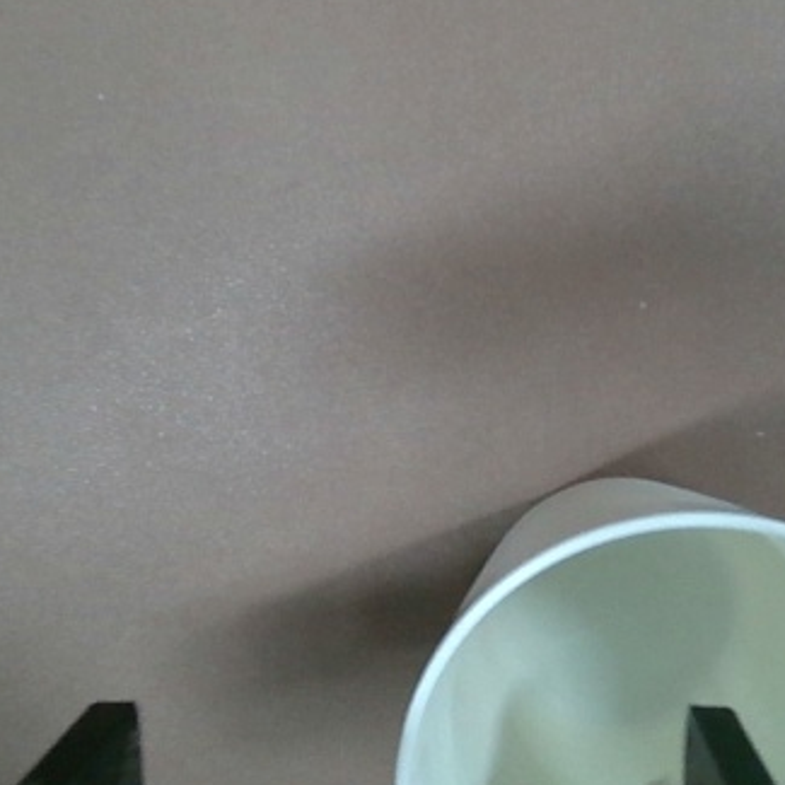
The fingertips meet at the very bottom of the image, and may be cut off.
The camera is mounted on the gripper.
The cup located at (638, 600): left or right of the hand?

right

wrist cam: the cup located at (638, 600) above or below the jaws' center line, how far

0.018 m up

